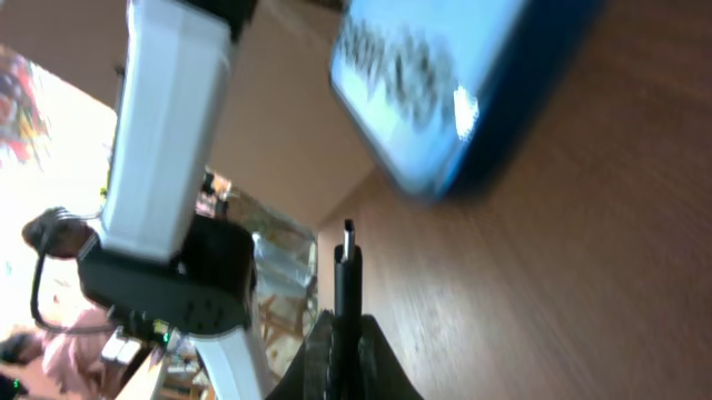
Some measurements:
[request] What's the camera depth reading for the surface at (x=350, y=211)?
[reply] ~0.853 metres
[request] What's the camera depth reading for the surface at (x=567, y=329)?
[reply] ~0.355 metres
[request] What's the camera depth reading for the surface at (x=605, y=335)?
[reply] ~0.327 metres
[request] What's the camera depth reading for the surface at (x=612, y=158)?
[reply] ~0.408 metres
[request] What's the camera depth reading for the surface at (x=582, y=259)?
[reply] ~0.377 metres
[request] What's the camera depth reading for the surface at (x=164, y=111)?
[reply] ~0.217 metres
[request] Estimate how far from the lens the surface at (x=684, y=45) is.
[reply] ~0.409 metres
